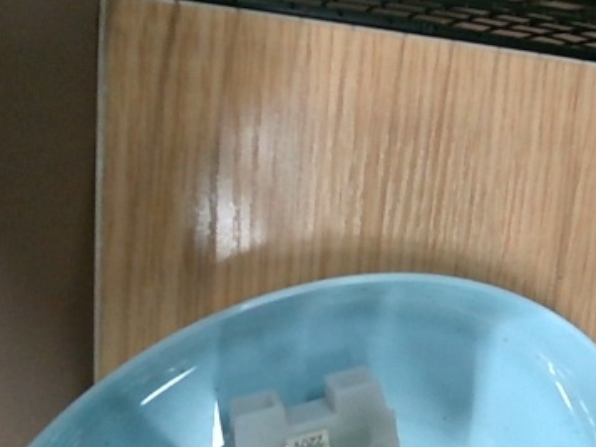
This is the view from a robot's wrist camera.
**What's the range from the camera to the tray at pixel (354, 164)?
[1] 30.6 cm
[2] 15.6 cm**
[2]

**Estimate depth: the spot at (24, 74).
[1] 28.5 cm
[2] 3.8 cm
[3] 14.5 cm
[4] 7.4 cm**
[1]

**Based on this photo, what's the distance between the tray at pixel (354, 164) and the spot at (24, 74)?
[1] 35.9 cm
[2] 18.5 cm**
[2]

